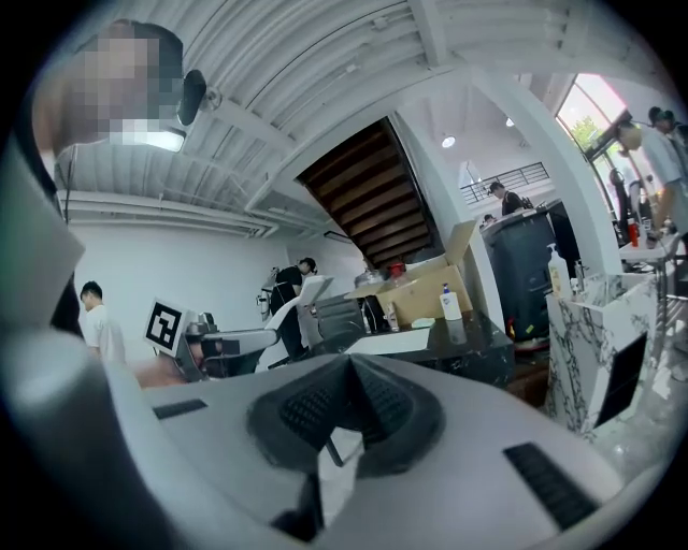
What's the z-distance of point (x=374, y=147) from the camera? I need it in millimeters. 1649 millimeters
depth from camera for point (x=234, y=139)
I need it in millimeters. 1184 millimeters
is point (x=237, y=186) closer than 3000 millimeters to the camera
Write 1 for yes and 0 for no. 1
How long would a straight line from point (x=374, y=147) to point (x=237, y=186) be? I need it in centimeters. 186.1 centimeters
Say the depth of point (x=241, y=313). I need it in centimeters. 207.8 centimeters
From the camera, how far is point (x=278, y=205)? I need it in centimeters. 246.3 centimeters
